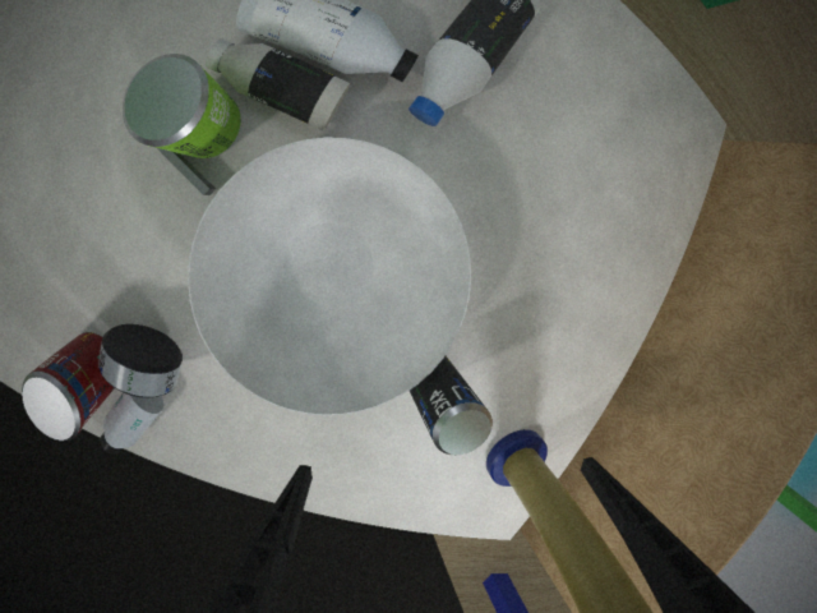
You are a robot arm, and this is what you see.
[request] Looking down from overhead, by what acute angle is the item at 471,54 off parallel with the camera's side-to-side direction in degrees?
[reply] Roughly 57°.
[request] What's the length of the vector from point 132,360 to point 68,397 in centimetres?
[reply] Roughly 7.5 cm.
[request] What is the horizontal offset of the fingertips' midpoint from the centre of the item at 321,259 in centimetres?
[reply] Roughly 3.9 cm.
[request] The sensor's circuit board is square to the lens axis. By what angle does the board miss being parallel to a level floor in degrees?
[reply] Roughly 22°.
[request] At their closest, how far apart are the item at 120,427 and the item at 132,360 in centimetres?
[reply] Roughly 2.6 cm.
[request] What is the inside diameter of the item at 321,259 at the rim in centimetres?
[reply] Roughly 22.7 cm.
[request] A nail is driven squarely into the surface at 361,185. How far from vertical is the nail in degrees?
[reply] Roughly 43°.
